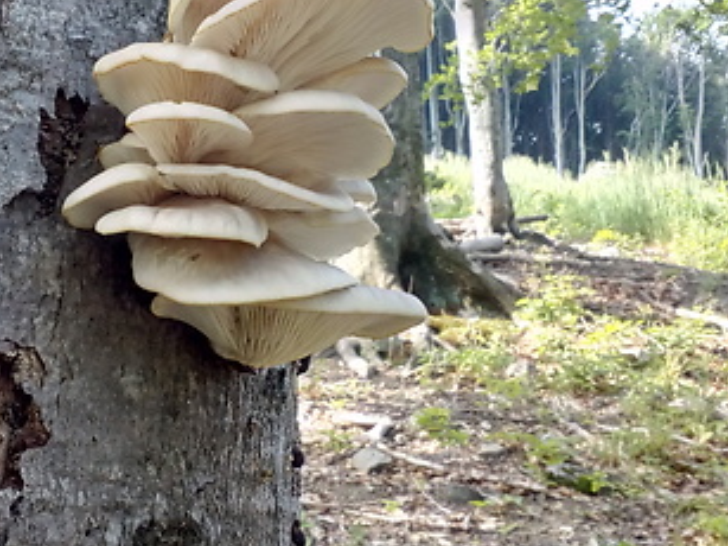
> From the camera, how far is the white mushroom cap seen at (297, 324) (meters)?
Roughly 0.549 meters from the viewpoint.
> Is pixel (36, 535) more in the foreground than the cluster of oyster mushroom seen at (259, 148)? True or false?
true
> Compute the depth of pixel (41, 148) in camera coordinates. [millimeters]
Somewhere near 507 millimeters.
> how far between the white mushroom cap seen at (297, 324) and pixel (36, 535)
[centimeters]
Looks like 13.9 centimeters.
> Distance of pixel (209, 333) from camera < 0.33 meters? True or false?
false
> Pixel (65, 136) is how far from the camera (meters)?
That's 0.516 meters.
